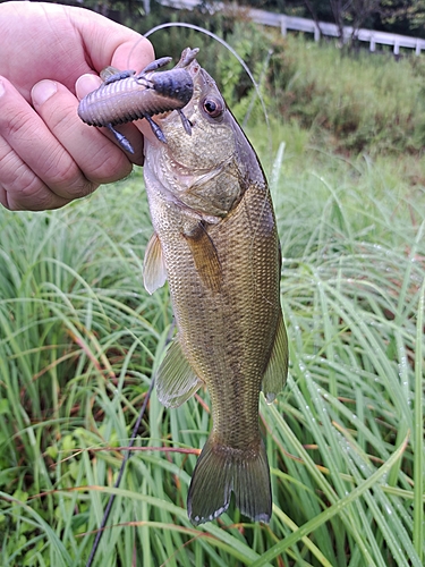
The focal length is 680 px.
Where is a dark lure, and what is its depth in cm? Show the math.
Location: (138, 96)
Endpoints: (79, 116), (192, 79)
Apparent span = √((192 - 79)² + (116 - 79)²) = 119 px
Real span ≈ 5.7 cm
Distance from the camera = focal length · real span / apparent span = 680 · 5.7 / 119 = 32.6 cm
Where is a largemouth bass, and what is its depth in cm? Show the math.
Location: (219, 292)
Endpoints: (188, 50), (243, 513)
Apparent span = √((243 - 188)² + (513 - 50)²) = 466 px
Real span ≈ 26.5 cm
Distance from the camera = focal length · real span / apparent span = 680 · 26.5 / 466 = 38.7 cm
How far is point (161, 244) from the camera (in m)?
0.40
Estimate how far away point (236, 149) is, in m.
0.39
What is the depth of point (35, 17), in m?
0.40
